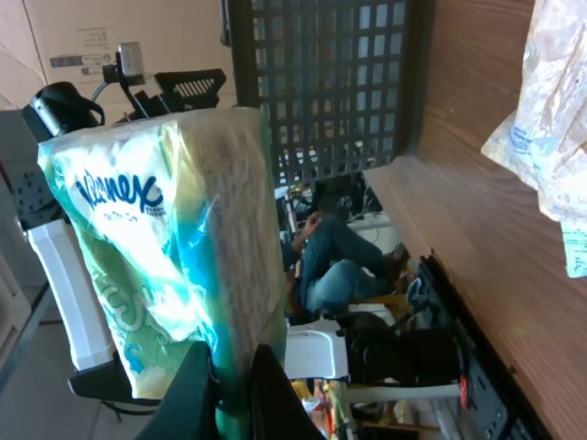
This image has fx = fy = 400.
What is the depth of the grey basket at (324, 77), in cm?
57.6
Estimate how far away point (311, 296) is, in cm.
189.8
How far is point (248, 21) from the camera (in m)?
0.48
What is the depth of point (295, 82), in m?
0.54
